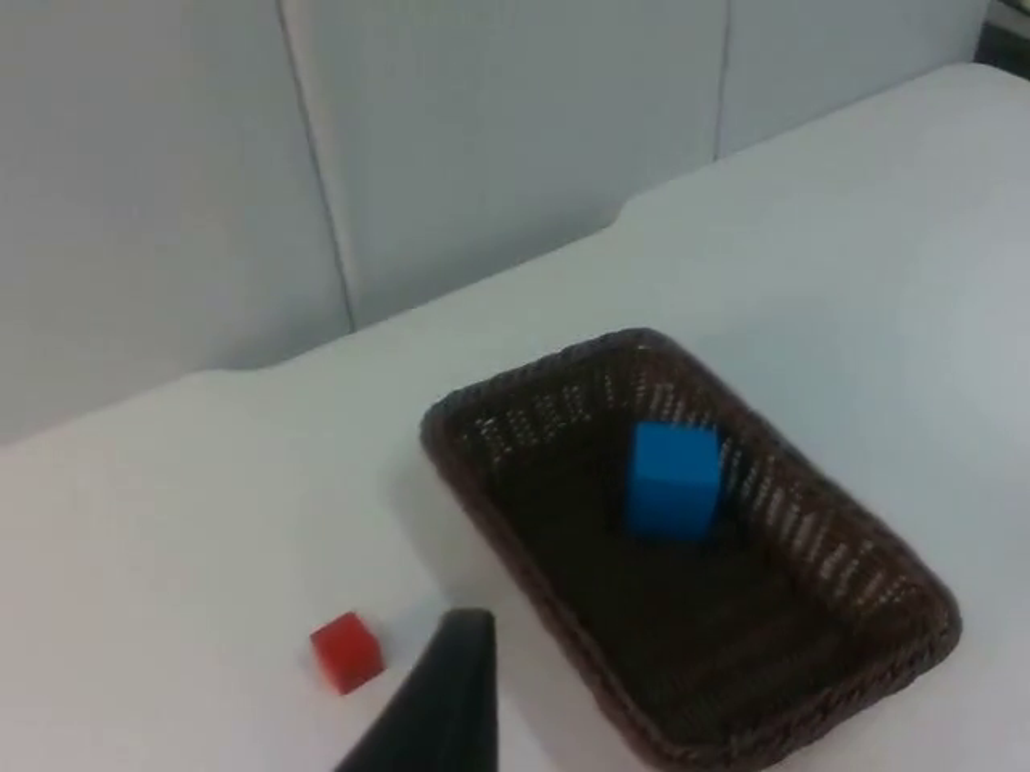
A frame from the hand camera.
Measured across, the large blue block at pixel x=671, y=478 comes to 5.5 centimetres.
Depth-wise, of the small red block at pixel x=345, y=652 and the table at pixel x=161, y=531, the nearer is the small red block.
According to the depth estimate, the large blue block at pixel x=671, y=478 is 58.2 centimetres from the camera.
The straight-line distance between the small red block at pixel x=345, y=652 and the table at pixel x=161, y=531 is 18.3 centimetres.
